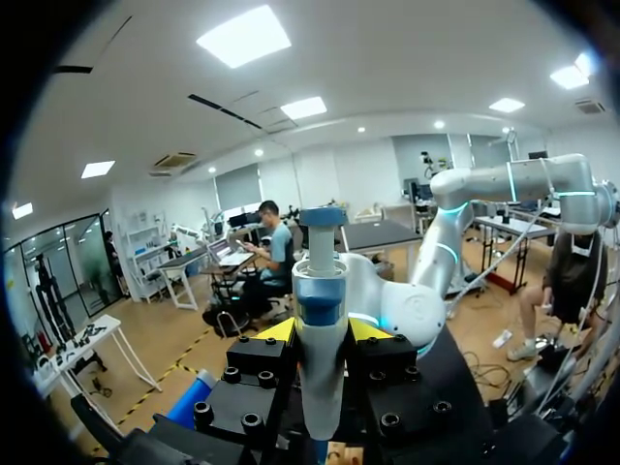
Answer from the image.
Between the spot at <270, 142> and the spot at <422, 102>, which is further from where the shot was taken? It's the spot at <270, 142>.
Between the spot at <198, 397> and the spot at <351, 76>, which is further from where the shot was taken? It's the spot at <351, 76>.
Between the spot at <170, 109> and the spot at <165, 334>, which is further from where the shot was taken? It's the spot at <165, 334>.
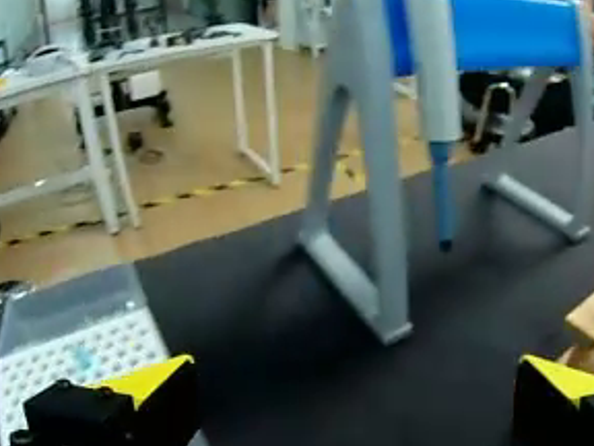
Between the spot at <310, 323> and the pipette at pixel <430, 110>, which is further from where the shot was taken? It's the spot at <310, 323>.
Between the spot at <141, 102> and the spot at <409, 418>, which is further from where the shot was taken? It's the spot at <141, 102>.
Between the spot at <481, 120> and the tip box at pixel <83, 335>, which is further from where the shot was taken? It's the spot at <481, 120>.
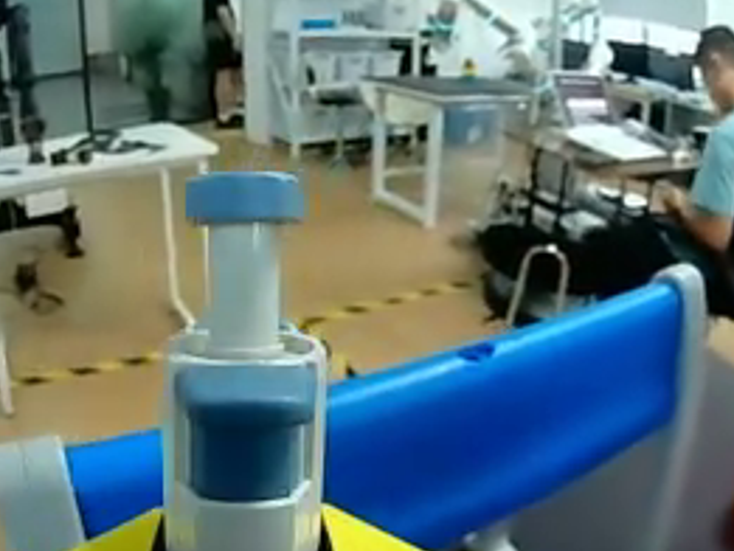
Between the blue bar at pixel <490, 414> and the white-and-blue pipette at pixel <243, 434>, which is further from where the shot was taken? It's the blue bar.
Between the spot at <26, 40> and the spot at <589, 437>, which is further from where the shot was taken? It's the spot at <26, 40>.
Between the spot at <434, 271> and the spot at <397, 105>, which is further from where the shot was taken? It's the spot at <397, 105>.
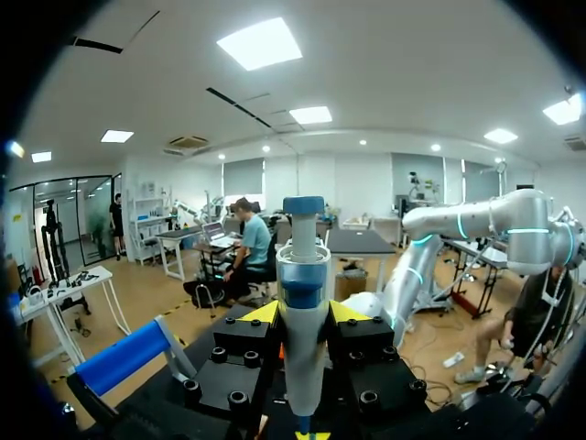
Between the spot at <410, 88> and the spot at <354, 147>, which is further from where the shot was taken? It's the spot at <354, 147>.
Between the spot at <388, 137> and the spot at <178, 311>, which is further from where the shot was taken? It's the spot at <388, 137>.
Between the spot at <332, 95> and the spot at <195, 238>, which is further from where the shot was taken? It's the spot at <195, 238>.
